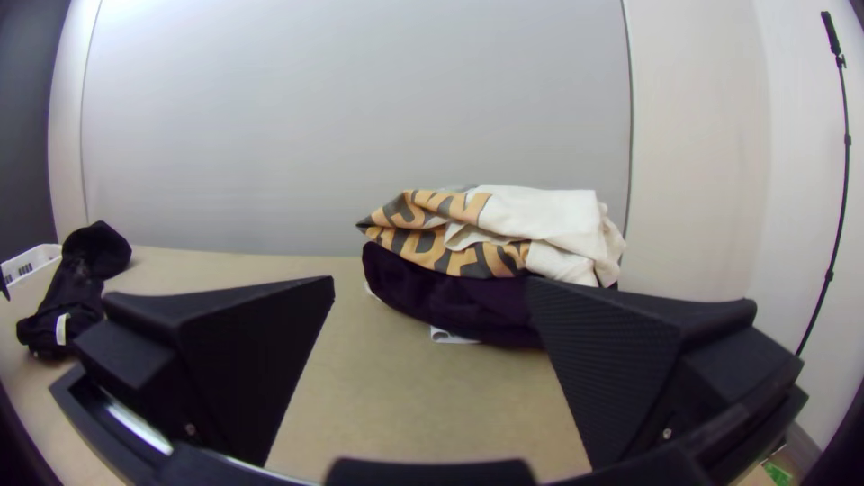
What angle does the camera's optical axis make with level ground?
~19°.
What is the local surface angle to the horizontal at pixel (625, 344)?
~90°.
